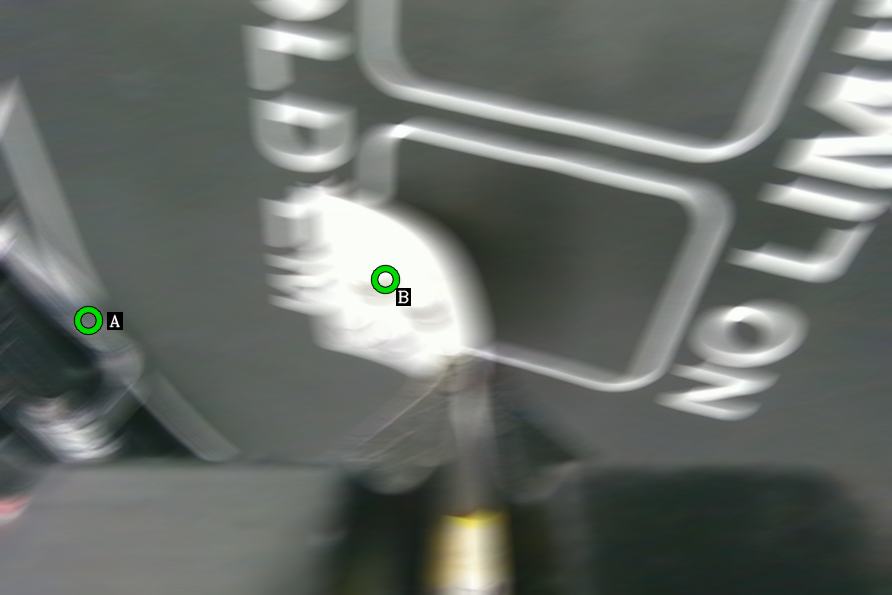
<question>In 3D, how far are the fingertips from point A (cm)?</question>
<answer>I estimate 16.9 centimeters.</answer>
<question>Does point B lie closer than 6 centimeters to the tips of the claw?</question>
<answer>yes</answer>
